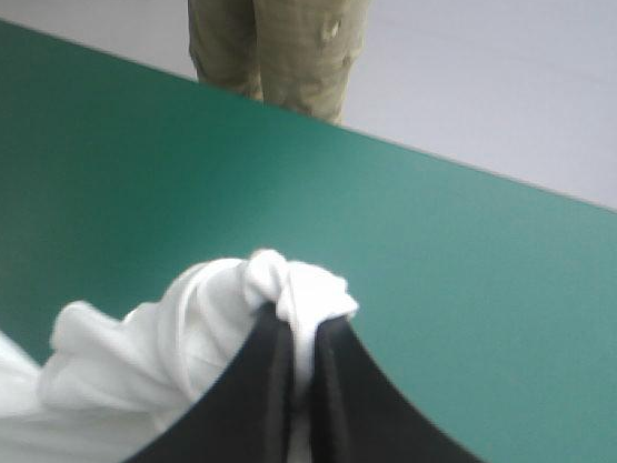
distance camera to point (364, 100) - 2.021m
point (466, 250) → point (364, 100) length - 1.506m
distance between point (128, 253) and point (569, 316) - 0.444m
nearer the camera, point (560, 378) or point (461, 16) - Point (560, 378)
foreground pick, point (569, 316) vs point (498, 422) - Point (498, 422)
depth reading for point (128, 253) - 0.535m
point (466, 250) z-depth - 0.605m
